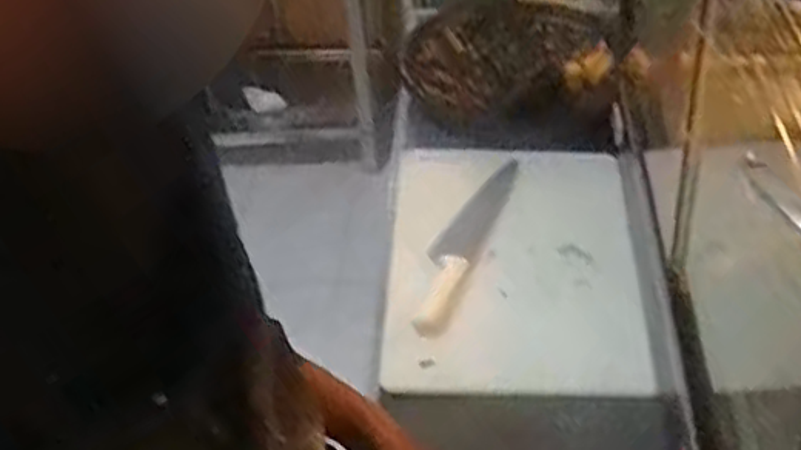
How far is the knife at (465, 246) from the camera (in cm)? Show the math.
Opposite edges: (513, 158), (424, 336)
True size parallel to the image plane: about 24.4 cm
Apparent size = sqrt((513 - 424)^2 + (336 - 158)^2) = 199 px
Focal length: about 930 px
Distance from the camera = focal length * true size / apparent size = 930 * 24.4 / 199 = 114.0 cm
